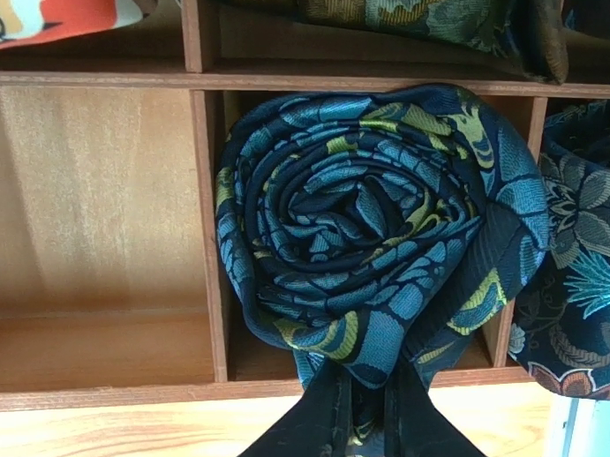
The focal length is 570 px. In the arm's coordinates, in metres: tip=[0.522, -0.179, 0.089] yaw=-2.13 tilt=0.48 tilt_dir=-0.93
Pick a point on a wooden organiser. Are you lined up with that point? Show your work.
Wooden organiser: pixel (26, 293)
Going straight down, the gripper lands at: (340, 273)
Offset right in the picture ~ -0.107 m
Offset up in the picture ~ 0.000 m
Picture right, in the arm's axes = (cos(yaw), sin(yaw)) = (cos(-2.13), sin(-2.13)) = (-0.531, -0.848)
Picture up, in the arm's axes = (-sin(yaw), cos(yaw)) = (0.848, -0.531)
Move = offset right * picture right + offset up * picture up = -0.107 * (-0.531, -0.848) + 0.000 * (0.848, -0.531) = (0.057, 0.091) m
Goal = tip + move = (0.522, -0.179) + (0.057, 0.091) = (0.579, -0.088) m
Distance to move = sqrt(0.057**2 + 0.091**2) = 0.107 m
Lined up (within 0.02 m)? 0.107 >= 0.02, so no
